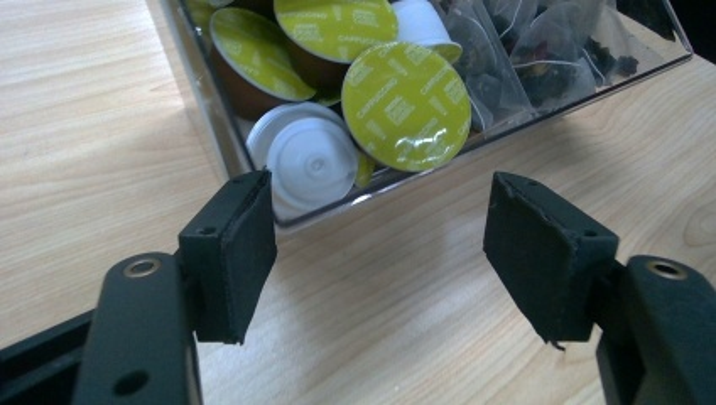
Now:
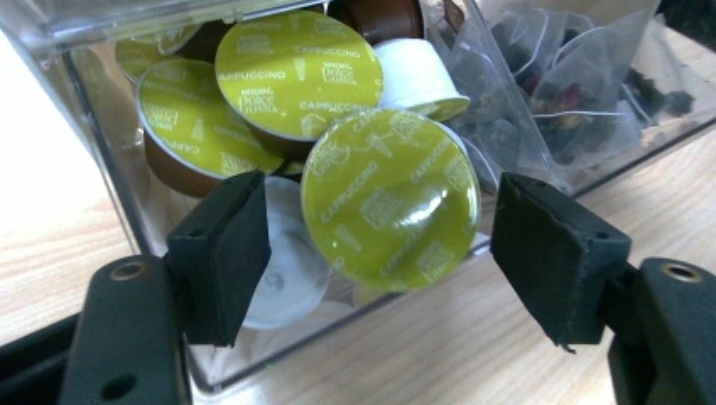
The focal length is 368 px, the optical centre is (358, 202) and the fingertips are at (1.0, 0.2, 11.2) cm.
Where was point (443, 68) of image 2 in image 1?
[440, 22]
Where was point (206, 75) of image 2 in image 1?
[255, 22]
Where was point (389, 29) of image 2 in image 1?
out of view
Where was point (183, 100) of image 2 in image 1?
[243, 36]
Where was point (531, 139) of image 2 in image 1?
[509, 85]
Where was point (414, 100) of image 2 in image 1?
[420, 43]
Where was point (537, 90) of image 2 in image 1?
[514, 50]
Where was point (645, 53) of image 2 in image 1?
[602, 26]
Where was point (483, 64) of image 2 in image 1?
[473, 28]
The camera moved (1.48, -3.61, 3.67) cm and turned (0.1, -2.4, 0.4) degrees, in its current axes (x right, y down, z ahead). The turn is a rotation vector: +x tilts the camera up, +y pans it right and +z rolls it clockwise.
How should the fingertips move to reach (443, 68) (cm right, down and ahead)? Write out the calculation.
Same point in image 1: (440, 22)
Lens distortion: small
With the camera's turn undone = (440, 22) rotated by (-0.1, 2.4, -0.4) degrees = (455, 20)
Shift in y = 20 - 68 = -48 px
Pixels from centre = 20 - 202 = -182 px
Depth = (focal length * move down - pixels from centre * move ahead) / shift = (368 * (-3.61) - (-182) * 3.67) / (-48) = (-1328.48 - (-667.94)) / (-48) = -660.54 / (-48) = 13.8 cm
Right of the camera = (x - centre x) * depth / focal length = (443 - 358) * 13.8 / 368 = 3.2 cm
Down from the camera = (y - centre y) * depth / focal length = (68 - 202) * 13.8 / 368 = -5.0 cm
Offset = (right, down, depth) - fingertips = (3.2, -5.0, 13.8) - (1.0, 0.2, 11.2) = (2.2, -5.2, 2.6) cm
Between the fingers? no
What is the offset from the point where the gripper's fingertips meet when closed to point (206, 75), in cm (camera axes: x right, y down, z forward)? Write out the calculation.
Same point in image 1: (255, 22)
Lens distortion: small
With the camera's turn undone = (255, 22) rotated by (-0.1, 2.4, -0.4) degrees = (270, 25)
Shift in x = 270 - 206 = 64 px
Pixels from centre = 270 - 358 = -88 px
Depth = (focal length * move right - pixels from centre * move ahead) / shift = (368 * 1.48 - (-88) * 3.67) / 64 = (544.64 - (-322.96)) / 64 = 867.6 / 64 = 13.6 cm
Right of the camera = (x - centre x) * depth / focal length = (206 - 358) * 13.6 / 368 = -5.6 cm
Down from the camera = (y - centre y) * depth / focal length = (75 - 202) * 13.6 / 368 = -4.7 cm
Offset = (right, down, depth) - fingertips = (-5.6, -4.7, 13.6) - (1.0, 0.2, 11.2) = (-6.6, -4.9, 2.4) cm
Between the fingers? no
